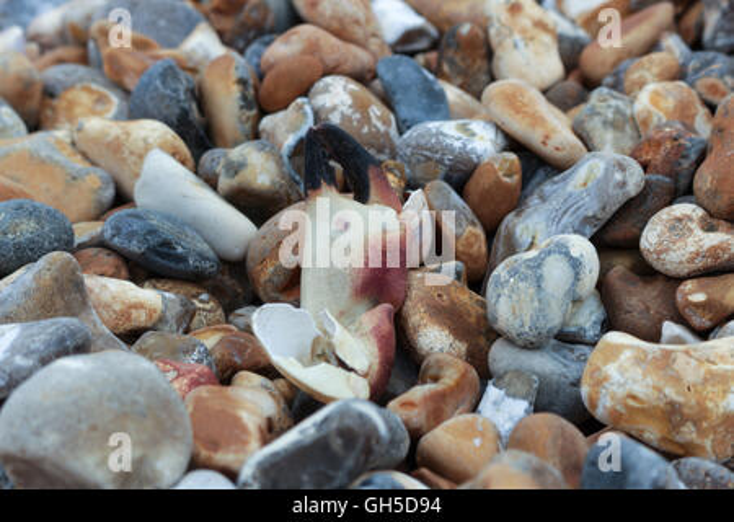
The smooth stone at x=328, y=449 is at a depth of 270mm.
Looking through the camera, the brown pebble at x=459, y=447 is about 292mm away.
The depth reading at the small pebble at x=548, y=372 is 321mm.
